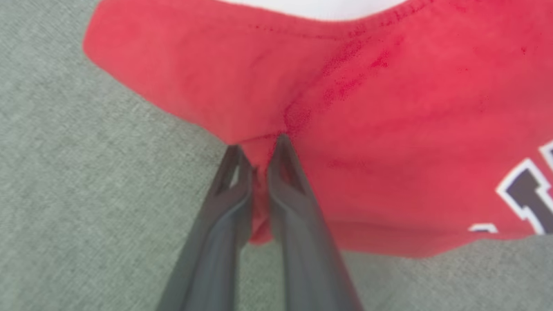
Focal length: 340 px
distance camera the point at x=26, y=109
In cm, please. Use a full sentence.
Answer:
From the lens, the point at x=26, y=109 is about 14.1 centimetres away.
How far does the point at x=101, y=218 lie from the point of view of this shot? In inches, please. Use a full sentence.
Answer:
In camera coordinates, the point at x=101, y=218 has a depth of 5.3 inches.
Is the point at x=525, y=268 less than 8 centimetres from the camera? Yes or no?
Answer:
no
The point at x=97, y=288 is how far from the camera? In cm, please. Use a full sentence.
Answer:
Seen from the camera, the point at x=97, y=288 lies at a depth of 13.1 centimetres.
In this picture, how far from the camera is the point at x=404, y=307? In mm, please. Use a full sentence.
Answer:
The distance from the camera to the point at x=404, y=307 is 127 millimetres.
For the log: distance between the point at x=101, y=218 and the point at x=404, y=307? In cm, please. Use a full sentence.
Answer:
The distance from the point at x=101, y=218 to the point at x=404, y=307 is 11.8 centimetres.
